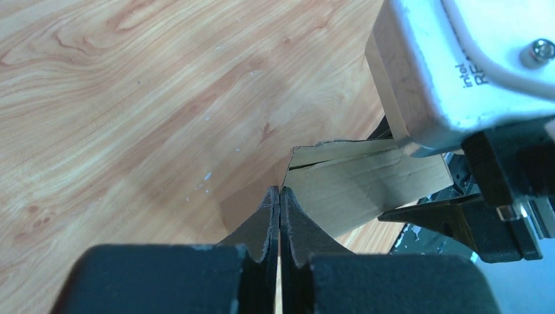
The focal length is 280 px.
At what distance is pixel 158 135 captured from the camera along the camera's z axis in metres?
0.242

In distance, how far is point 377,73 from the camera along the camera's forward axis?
0.268ft

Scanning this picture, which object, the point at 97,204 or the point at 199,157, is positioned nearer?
the point at 97,204

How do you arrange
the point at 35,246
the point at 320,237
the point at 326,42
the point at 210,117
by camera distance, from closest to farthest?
the point at 320,237 < the point at 35,246 < the point at 210,117 < the point at 326,42

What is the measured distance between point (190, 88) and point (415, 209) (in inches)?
8.33

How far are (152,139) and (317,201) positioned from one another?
15.2 cm

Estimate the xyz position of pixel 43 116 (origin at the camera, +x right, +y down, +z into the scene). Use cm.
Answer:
(-17.9, -3.2, 20.9)

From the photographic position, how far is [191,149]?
0.253m

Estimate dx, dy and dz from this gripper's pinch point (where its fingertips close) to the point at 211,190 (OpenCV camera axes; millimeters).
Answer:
(-63, 10, 106)

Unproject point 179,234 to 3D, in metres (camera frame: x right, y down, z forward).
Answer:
(-0.087, 0.063, 0.238)

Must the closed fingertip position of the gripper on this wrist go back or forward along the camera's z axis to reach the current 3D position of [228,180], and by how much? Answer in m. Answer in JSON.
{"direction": "forward", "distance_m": 0.114}

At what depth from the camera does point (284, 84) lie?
1.005 ft

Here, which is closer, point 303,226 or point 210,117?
point 303,226

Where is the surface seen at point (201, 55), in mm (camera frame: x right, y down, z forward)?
(-78, -100, 271)

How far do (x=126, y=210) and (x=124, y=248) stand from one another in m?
0.219

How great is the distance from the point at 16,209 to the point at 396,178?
274 millimetres

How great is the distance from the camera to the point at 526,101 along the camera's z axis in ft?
0.187

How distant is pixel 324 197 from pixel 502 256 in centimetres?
9.8

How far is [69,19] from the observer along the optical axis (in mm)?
226

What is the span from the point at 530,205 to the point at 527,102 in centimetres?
6.2

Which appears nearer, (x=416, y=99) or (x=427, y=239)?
(x=416, y=99)

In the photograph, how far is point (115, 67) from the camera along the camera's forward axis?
236 mm

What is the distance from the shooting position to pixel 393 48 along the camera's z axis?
0.227ft

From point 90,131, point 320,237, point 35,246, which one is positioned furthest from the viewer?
point 90,131

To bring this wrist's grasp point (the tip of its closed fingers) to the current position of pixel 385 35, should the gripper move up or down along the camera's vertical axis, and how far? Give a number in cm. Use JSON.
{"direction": "up", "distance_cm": 4.9}

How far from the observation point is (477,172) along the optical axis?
6.4cm

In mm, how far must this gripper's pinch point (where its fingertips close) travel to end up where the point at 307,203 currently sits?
32
